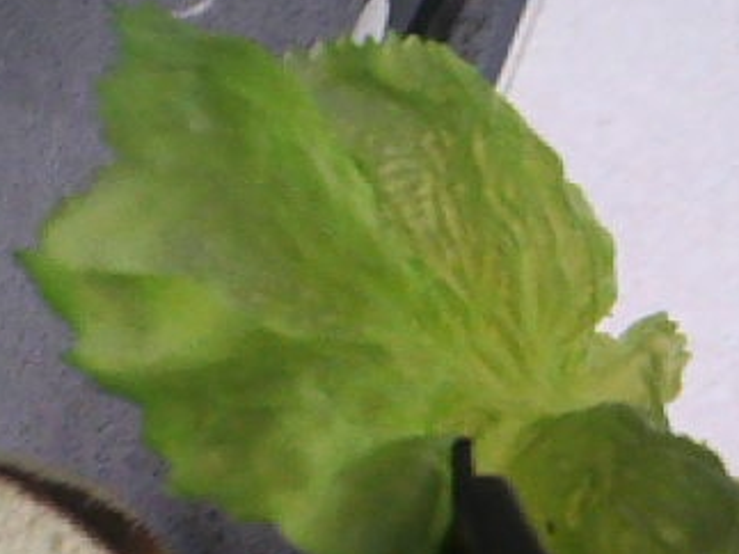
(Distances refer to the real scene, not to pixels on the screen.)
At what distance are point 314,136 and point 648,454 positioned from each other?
0.177 ft

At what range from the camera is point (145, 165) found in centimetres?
10.3

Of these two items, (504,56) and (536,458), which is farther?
(504,56)

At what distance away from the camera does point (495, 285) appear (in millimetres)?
126

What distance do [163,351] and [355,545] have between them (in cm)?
2.4

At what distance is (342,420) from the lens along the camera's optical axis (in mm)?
106

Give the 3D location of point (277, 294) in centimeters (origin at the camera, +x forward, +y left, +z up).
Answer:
(10.5, 0.8, -0.2)

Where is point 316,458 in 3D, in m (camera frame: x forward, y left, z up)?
(0.103, 0.005, -0.017)

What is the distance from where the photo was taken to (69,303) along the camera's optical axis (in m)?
0.101

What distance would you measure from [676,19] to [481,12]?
0.274 feet

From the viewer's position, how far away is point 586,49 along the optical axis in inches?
11.65

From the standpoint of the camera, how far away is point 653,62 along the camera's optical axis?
276mm

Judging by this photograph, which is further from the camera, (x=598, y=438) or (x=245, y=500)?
(x=598, y=438)

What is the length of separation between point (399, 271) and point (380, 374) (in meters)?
0.011

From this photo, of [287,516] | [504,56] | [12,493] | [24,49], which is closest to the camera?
[287,516]

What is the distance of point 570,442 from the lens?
0.128 metres

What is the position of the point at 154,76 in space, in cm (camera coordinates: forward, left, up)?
(10.6, 2.0, 1.9)

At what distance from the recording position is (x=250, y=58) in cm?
11.1

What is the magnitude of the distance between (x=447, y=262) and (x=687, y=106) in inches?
6.40

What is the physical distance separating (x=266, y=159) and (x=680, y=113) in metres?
0.181

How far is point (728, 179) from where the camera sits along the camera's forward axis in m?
0.250

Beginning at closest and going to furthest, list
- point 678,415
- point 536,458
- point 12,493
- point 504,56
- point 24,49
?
1. point 536,458
2. point 678,415
3. point 12,493
4. point 504,56
5. point 24,49

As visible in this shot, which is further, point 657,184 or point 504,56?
point 504,56
